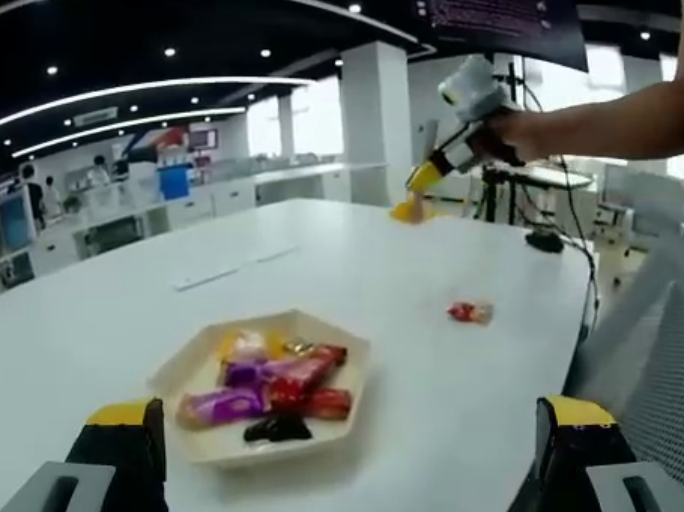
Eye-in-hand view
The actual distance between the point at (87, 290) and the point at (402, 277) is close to 0.696 meters.
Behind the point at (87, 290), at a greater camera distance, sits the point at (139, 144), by 4.686 meters.
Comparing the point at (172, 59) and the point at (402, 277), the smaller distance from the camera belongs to the point at (402, 277).
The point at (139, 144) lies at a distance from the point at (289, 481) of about 6.974 meters.
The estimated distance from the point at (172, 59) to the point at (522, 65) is 5.016 meters.
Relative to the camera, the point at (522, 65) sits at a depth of 3.258 meters.
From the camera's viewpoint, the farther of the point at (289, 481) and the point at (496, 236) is the point at (496, 236).
